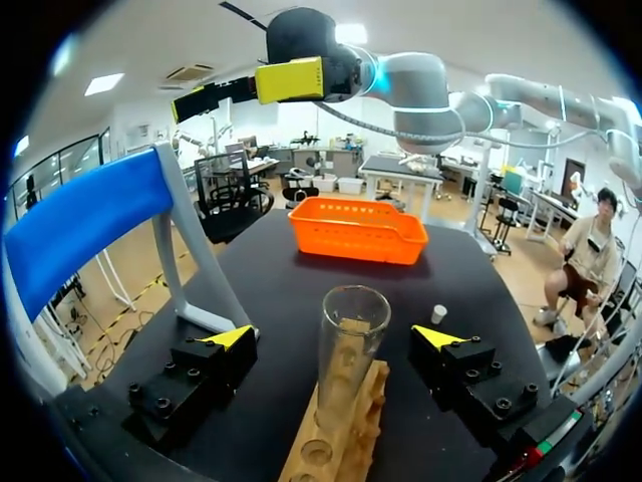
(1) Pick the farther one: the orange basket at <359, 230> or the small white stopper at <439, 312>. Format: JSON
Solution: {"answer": "orange basket"}
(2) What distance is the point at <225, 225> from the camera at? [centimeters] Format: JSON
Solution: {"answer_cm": 134.2}
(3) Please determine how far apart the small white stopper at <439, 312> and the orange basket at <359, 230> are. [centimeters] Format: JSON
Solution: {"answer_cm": 21.2}
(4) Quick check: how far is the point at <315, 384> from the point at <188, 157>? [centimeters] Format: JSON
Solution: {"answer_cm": 498.1}
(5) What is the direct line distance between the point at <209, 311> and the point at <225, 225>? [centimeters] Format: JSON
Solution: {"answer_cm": 118.7}
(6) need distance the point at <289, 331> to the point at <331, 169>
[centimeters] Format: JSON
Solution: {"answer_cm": 377.3}
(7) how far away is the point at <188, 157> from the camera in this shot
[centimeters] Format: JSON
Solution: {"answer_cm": 350.7}
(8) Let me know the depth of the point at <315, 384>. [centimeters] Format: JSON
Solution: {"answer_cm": 22.3}
